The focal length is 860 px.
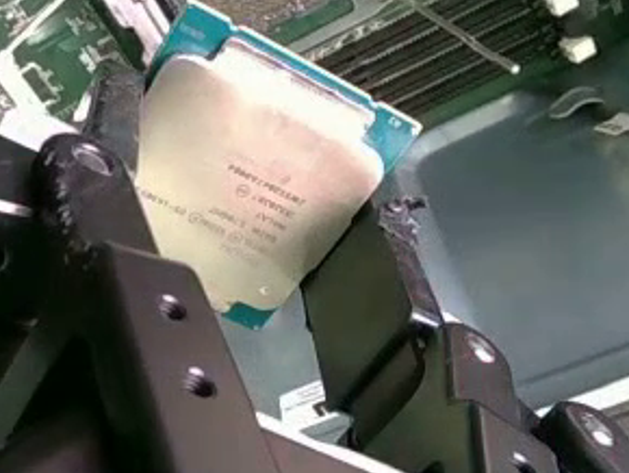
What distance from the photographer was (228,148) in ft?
0.47

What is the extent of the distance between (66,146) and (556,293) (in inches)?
7.13

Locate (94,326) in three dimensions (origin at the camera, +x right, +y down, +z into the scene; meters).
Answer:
(-0.022, 0.009, 0.083)

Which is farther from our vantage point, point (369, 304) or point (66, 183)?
point (369, 304)

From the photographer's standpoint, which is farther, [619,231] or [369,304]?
[619,231]

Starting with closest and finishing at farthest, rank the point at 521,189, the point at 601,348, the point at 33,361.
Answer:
the point at 33,361
the point at 601,348
the point at 521,189

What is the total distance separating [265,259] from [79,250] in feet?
0.22

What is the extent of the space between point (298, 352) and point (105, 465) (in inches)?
8.26

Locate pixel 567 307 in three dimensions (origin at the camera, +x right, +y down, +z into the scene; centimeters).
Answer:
(6.9, 2.0, 25.1)

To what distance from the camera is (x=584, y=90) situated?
0.32 m

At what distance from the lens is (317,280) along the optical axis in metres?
0.16

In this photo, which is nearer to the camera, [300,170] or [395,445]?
[395,445]

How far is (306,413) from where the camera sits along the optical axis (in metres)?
0.26

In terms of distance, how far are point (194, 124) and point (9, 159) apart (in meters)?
0.04

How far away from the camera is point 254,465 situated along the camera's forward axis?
2.86 inches

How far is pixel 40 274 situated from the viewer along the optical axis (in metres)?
0.10

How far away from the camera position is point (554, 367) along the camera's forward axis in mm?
236

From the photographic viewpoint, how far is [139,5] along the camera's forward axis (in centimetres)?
28.8

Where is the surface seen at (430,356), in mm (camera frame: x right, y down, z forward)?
(16, 17, 123)

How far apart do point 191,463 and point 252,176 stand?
0.08 metres

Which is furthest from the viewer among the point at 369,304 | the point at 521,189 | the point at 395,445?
the point at 521,189

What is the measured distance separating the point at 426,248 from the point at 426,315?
167mm

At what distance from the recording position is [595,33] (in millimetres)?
320
